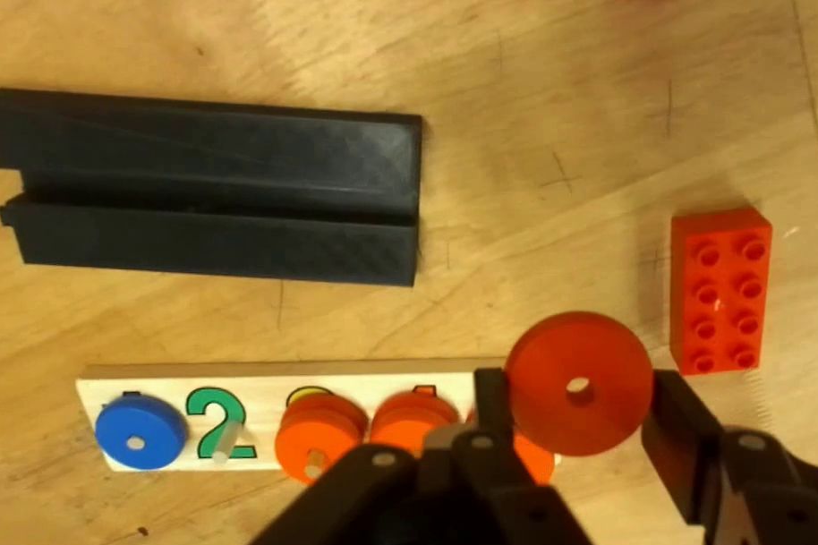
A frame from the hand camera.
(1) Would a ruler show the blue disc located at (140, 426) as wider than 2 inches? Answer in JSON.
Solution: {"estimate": false}
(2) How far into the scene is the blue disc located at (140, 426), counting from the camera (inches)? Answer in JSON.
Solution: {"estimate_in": 11.1}
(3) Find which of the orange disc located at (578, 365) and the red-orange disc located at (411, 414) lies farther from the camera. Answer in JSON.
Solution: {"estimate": "red-orange disc"}
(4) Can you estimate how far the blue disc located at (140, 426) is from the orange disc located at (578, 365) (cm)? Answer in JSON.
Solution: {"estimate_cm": 20.8}
